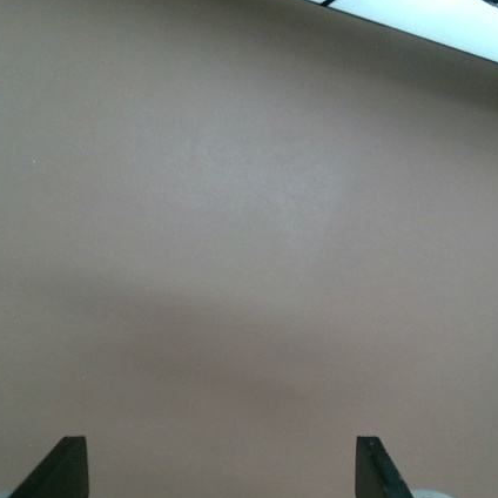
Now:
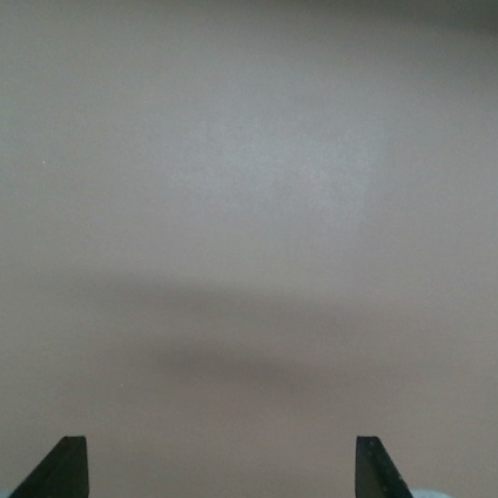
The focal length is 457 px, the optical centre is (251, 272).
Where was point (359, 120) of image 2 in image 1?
[329, 158]
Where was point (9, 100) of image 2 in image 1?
[8, 100]
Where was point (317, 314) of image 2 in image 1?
[273, 328]
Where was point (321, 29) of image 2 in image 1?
[302, 74]
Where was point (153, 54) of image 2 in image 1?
[148, 76]
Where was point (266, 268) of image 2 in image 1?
[230, 282]
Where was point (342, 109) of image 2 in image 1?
[314, 147]
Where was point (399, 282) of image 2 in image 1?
[350, 307]
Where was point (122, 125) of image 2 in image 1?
[112, 136]
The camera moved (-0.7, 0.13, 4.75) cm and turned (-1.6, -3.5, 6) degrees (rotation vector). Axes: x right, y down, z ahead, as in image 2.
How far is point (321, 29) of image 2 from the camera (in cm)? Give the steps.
Match in image 1: (302, 74)
Lens distortion: small
Without the rotation = (302, 74) rotated by (1.6, 3.5, -6) degrees = (309, 51)
Parallax in y = 51 - 29 = 22 px
Pixels from centre = 51 - 272 = -221 px
Depth = (focal length * move down - pixels from centre * move ahead) / parallax = (457 * 0.13 - (-221) * 4.75) / 22 = (59.41 - (-1049.75)) / 22 = 1109.16 / 22 = 50.4 cm
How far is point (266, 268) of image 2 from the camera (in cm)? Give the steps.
Match in image 1: (230, 282)
Lens distortion: small
Without the rotation = (230, 282) rotated by (1.6, 3.5, -6) degrees = (258, 270)
Parallax in x = 258 - 266 = -8 px, too small to triangulate
Estimated depth ≈ 54.2 cm
